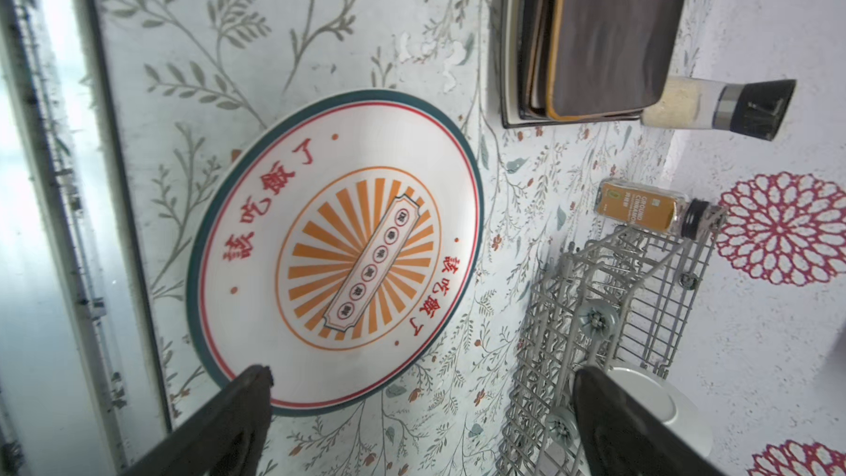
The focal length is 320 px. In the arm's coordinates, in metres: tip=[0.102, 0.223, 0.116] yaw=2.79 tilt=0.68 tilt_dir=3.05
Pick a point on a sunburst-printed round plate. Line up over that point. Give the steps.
Sunburst-printed round plate: pixel (333, 252)
Going straight down, the gripper lands at: (307, 260)
Offset right in the image ≈ 0.014 m
Offset up in the image ≈ 0.000 m
Image right, in the arm's axes = (cos(yaw), sin(yaw)) = (cos(2.79), sin(2.79)) = (-0.939, 0.344)
Image up, in the arm's axes = (-sin(yaw), cos(yaw)) = (-0.344, -0.939)
Move = offset right × image right + offset up × image up = 0.014 × (-0.939, 0.344) + 0.000 × (-0.344, -0.939) = (-0.013, 0.005) m
Target = tip + move = (0.102, 0.223) + (-0.013, 0.005) = (0.089, 0.228) m
Distance to move = √((-0.013)² + 0.005²) = 0.014 m
Lined up already (within 0.02 m)? 0.014 < 0.02, so yes
